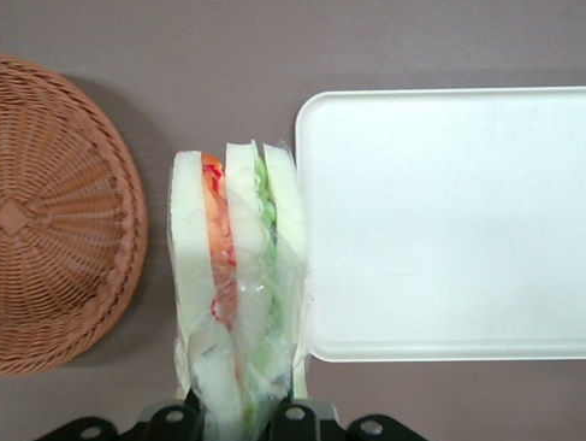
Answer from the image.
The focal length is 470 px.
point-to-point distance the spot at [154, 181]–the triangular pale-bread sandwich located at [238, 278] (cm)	34.3
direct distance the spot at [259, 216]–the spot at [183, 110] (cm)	32.4
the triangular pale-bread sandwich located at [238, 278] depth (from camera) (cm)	15.4
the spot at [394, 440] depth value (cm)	10.4
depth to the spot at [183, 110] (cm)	46.0
